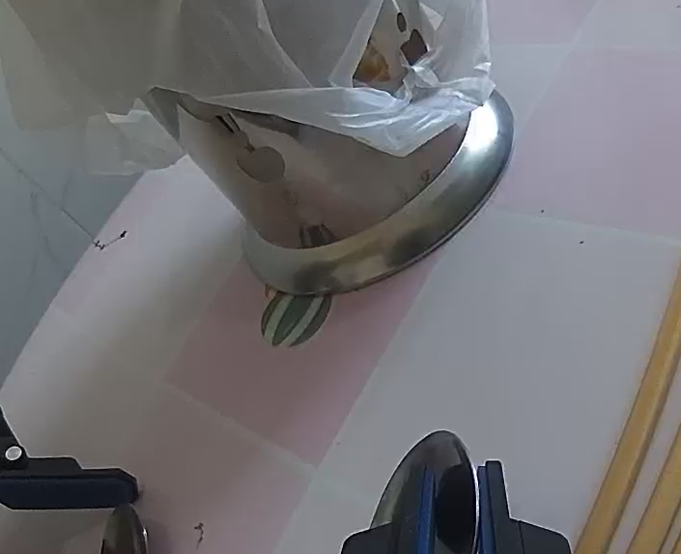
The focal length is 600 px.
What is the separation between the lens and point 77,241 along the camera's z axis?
0.589 m

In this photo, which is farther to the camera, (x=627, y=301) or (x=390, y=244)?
(x=390, y=244)

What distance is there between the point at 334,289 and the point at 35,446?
179 mm

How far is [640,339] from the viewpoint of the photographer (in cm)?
13.7

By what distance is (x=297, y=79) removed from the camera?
0.465 feet

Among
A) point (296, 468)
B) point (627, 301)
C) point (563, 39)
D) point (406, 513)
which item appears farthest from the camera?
point (563, 39)

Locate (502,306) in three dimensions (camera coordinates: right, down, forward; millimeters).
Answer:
(47, 8, 167)

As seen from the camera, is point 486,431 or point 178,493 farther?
point 178,493

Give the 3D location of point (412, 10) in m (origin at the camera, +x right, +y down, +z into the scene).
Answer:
(0.018, -0.080, 0.165)

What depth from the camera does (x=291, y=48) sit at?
0.451 ft

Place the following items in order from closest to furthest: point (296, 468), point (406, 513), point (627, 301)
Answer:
point (406, 513)
point (627, 301)
point (296, 468)

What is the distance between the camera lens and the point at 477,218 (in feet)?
0.635

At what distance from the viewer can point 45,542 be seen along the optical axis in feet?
0.716

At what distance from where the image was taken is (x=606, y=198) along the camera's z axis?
0.171m

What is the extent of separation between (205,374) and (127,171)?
83 millimetres

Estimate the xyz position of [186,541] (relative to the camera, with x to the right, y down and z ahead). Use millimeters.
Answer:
(-54, 84, 177)

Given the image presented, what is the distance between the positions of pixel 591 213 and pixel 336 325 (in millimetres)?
90

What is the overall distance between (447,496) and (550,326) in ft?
0.217

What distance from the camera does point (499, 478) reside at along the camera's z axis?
10.7 cm

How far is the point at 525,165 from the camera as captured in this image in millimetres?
197

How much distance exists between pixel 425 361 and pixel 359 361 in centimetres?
2.3

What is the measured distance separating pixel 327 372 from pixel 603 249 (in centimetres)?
9.3

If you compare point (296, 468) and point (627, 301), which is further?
point (296, 468)
